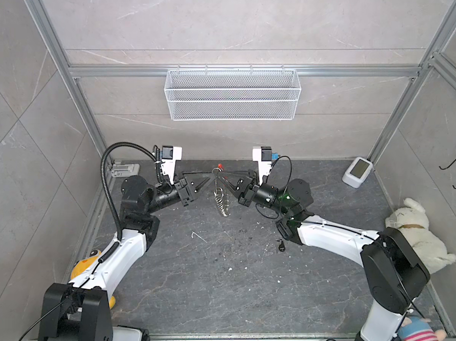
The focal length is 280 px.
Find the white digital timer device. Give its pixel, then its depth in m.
(355, 175), 1.130 m
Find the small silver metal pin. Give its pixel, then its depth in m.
(193, 232), 1.002 m
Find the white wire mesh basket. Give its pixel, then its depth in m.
(188, 97), 0.963 m
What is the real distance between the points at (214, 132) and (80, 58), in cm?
53.4
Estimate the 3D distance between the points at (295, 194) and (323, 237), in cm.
11.2
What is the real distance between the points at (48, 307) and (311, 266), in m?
0.75
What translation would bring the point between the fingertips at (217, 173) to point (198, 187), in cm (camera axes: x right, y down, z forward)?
-5.1, 3.6, 1.9
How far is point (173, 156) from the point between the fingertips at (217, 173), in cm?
11.9
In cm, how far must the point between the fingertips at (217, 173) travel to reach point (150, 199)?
17.6
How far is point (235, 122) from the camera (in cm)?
111.8
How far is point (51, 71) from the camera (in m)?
0.88
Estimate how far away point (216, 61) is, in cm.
92.8
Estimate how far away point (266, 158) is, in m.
0.67
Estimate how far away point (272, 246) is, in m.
0.97
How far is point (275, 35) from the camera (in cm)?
85.9
